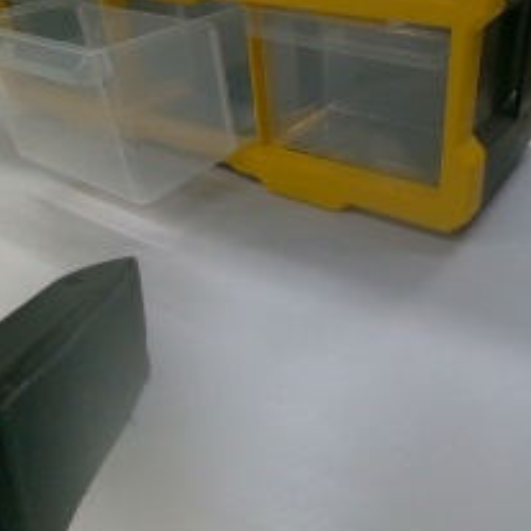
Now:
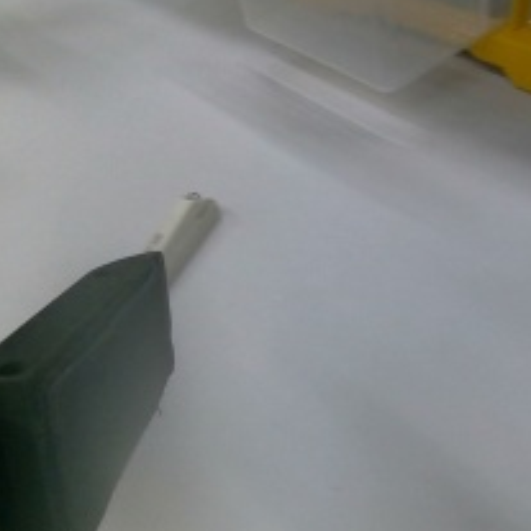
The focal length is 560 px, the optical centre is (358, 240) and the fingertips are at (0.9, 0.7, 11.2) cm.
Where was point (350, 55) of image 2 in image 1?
[109, 174]
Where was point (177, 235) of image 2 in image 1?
out of view
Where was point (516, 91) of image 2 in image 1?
[271, 195]
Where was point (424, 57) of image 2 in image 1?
[183, 172]
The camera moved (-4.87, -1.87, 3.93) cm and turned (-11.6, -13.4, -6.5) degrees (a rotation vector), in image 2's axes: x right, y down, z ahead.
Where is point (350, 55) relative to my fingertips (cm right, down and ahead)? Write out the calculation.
Match in image 1: (109, 174)
Lens distortion: small
With the camera's turn undone = (109, 174) rotated by (11.6, 13.4, 6.5) degrees = (261, 43)
Parallax in x = 261 - 350 = -89 px
Pixels from centre = 261 - 358 = -97 px
Depth = (focal length × move right - pixels from centre × move ahead) / parallax = (560 × (-4.87) - (-97) × 3.93) / (-89) = (-2727.2 - (-381.21)) / (-89) = -2345.99 / (-89) = 26.4 cm
Right of the camera = (x - centre x) × depth / focal length = (350 - 358) × 26.4 / 560 = -0.4 cm
Down from the camera = (y - centre y) × depth / focal length = (55 - 240) × 26.4 / 560 = -8.7 cm
Offset = (right, down, depth) - fingertips = (-0.4, -8.7, 26.4) - (0.9, 0.7, 11.2) = (-1.3, -9.4, 15.2) cm
Between the fingers? no
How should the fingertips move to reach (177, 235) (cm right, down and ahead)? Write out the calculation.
Match in image 1: out of view, so can't triangulate
Depth ≈ 21.3 cm
Right of the camera = (x - centre x) × depth / focal length = (177 - 358) × 21.3 / 560 = -6.9 cm
Down from the camera = (y - centre y) × depth / focal length = (235 - 240) × 21.3 / 560 = -0.2 cm
Offset = (right, down, depth) - fingertips = (-6.9, -0.2, 21.3) - (0.9, 0.7, 11.2) = (-7.8, -0.9, 10.1) cm
Between the fingers? no
